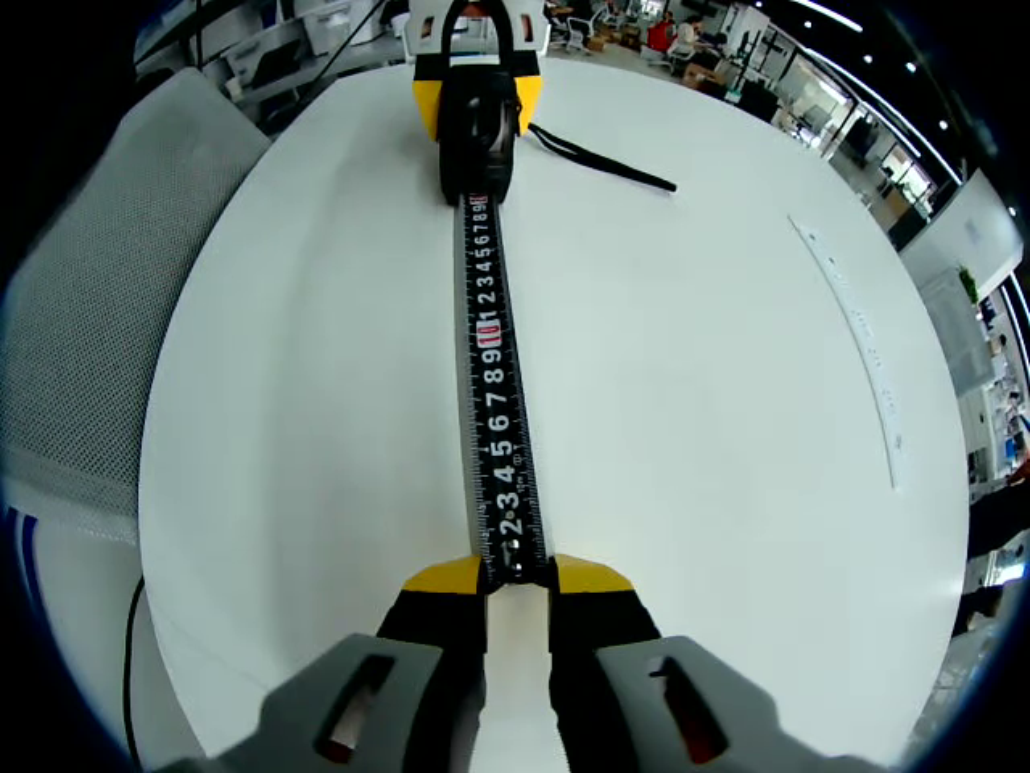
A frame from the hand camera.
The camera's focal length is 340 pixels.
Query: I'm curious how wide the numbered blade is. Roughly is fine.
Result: 0.02 metres.
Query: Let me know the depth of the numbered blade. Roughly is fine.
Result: 0.12 metres.
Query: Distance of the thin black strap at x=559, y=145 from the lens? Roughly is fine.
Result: 0.22 metres.
